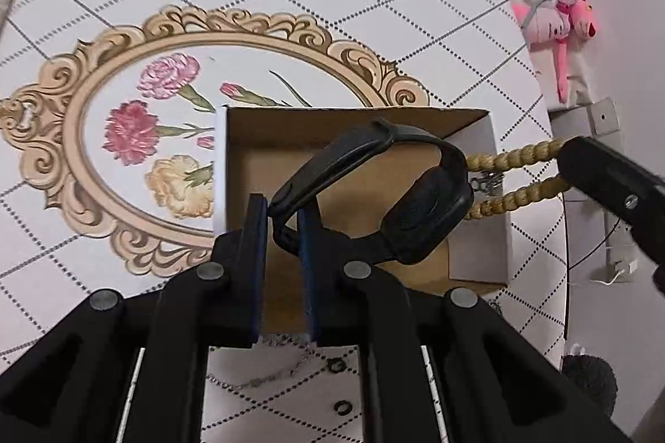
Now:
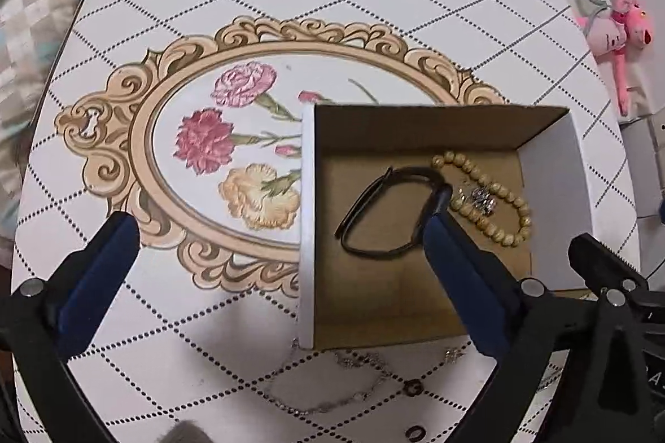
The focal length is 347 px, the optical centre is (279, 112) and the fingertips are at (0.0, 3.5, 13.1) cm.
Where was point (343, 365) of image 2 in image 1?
[268, 344]
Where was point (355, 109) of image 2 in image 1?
[267, 110]
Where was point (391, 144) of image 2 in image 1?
[303, 141]
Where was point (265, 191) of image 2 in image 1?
[187, 181]
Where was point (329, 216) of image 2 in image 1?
[247, 207]
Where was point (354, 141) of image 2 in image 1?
[267, 138]
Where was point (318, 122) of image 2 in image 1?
[230, 121]
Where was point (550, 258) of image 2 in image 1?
[467, 252]
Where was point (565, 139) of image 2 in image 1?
[482, 140]
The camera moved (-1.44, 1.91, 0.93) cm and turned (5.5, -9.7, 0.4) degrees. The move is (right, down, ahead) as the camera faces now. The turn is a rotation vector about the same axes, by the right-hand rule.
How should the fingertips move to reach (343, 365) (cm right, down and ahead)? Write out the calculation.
Same point in image 1: (268, 344)
Lens distortion: too large to triangulate
Estimated depth ~ 17.4 cm
Right of the camera ~ 4.1 cm
Down from the camera ~ 16.0 cm
Offset = (right, down, depth) - fingertips = (4.1, 16.0, 17.4) - (0.0, 3.5, 13.1) = (4.1, 12.5, 4.3) cm
Between the fingers? no
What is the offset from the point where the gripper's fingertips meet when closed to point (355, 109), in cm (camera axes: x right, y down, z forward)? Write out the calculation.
Same point in image 1: (267, 110)
Lens distortion: small
Without the rotation = (267, 110) rotated by (-5.5, 9.7, -0.4) degrees = (326, 143)
Shift in y = 143 - 109 = 34 px
Pixels from centre = 143 - 112 = 31 px
Depth = (focal length * move down - pixels from centre * move ahead) / shift = (347 * 1.91 - 31 * 0.93) / 34 = (662.77 - 28.83) / 34 = 633.94 / 34 = 18.6 cm
Right of the camera = (x - centre x) * depth / focal length = (355 - 279) * 18.6 / 347 = 4.1 cm
Down from the camera = (y - centre y) * depth / focal length = (109 - 112) * 18.6 / 347 = -0.2 cm
Offset = (right, down, depth) - fingertips = (4.1, -0.2, 18.6) - (0.0, 3.5, 13.1) = (4.1, -3.7, 5.5) cm
Between the fingers? no
